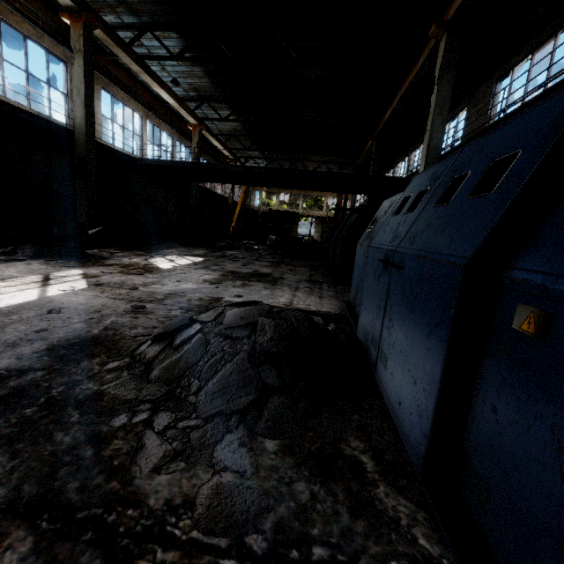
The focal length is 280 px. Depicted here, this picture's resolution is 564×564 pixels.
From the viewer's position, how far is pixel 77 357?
223 cm

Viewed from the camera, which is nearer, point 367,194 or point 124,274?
point 124,274

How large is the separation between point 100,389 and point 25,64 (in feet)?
51.2

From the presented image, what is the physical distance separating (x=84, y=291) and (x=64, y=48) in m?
14.7

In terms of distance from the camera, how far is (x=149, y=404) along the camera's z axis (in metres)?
1.73

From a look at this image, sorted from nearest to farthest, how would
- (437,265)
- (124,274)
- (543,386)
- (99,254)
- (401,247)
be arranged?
1. (543,386)
2. (437,265)
3. (401,247)
4. (124,274)
5. (99,254)

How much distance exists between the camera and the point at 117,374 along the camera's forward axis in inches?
80.2

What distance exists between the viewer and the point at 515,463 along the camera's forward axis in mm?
927

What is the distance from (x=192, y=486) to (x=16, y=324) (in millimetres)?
2700

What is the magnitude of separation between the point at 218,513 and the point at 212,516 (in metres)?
0.02

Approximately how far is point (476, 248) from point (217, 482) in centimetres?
150

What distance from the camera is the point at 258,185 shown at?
1809 centimetres

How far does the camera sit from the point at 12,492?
3.71 feet

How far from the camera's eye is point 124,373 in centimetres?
206

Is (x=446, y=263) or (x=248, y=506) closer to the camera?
(x=248, y=506)

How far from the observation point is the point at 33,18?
1085cm

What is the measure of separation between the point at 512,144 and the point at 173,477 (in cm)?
225

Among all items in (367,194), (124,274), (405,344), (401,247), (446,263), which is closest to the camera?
(446,263)

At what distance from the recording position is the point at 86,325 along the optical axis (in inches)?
113

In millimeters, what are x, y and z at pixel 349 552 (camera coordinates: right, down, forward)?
(245, 985, 1025)

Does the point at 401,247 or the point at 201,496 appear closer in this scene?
the point at 201,496

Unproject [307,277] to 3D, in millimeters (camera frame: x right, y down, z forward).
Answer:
(662, -128, 7438)

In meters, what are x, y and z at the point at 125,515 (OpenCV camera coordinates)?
(-0.60, 0.90, 1.08)
